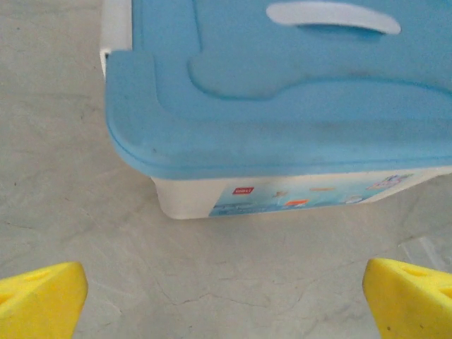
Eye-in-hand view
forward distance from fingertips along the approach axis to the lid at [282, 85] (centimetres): 10.2
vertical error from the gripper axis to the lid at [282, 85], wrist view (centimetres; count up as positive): 4.6
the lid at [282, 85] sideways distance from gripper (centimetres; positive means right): 3.6
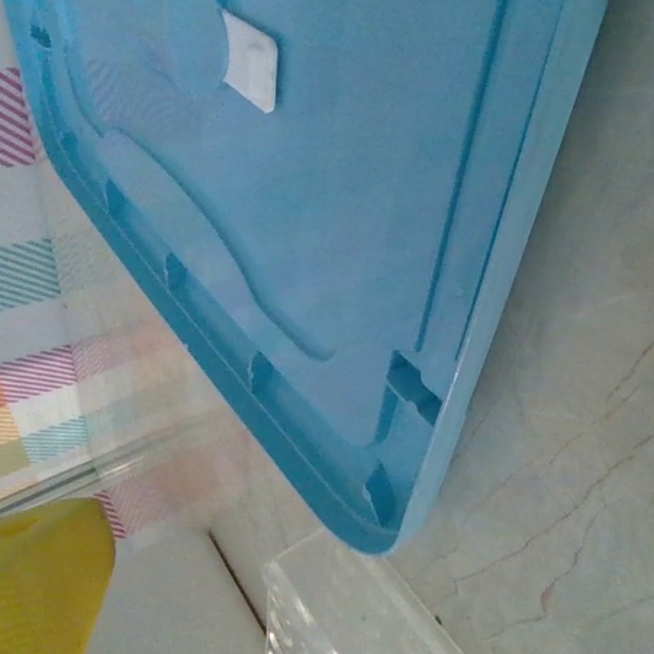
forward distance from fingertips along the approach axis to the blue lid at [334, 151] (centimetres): 7.1
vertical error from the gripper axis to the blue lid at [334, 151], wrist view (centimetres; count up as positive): 4.6
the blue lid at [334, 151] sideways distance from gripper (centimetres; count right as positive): -1.4
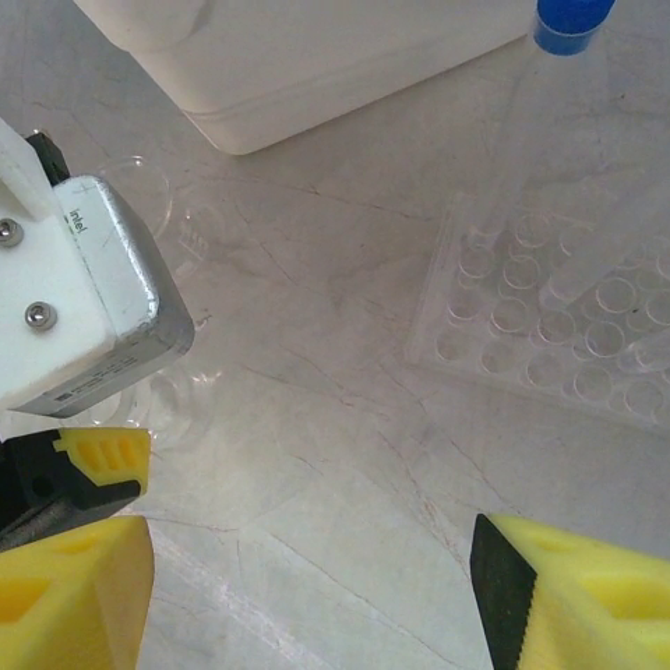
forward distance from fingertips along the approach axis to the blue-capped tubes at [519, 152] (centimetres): 11.5
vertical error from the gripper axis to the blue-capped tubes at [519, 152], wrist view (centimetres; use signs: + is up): 4.8
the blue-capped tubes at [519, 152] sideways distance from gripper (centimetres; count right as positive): 6.7
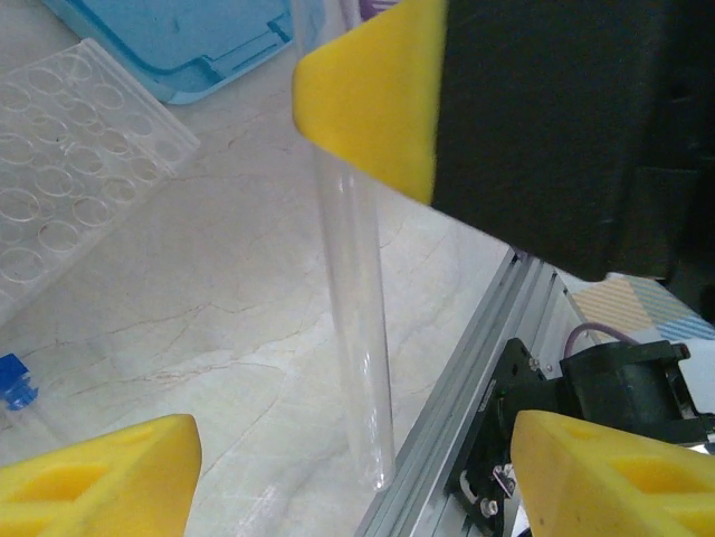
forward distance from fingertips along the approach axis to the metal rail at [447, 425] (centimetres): 19.5
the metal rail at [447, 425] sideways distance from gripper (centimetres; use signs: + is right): 7.8
